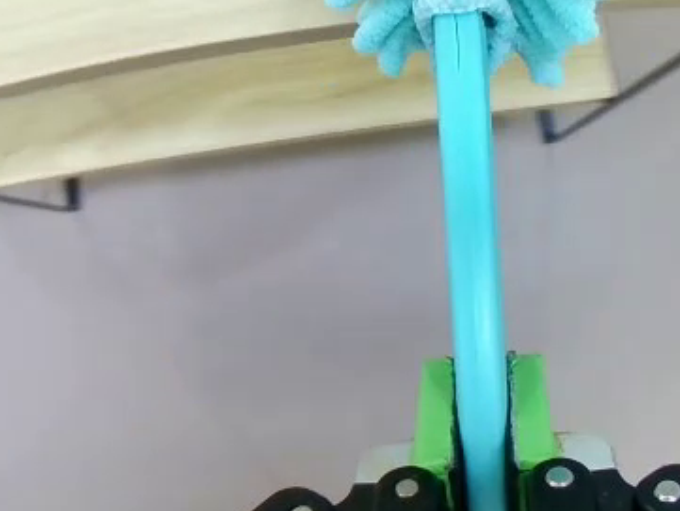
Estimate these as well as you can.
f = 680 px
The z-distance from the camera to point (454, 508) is 120 millimetres.
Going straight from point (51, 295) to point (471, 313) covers 505 millimetres.
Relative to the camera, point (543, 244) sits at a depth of 533 millimetres.
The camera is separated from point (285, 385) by 541 millimetres.
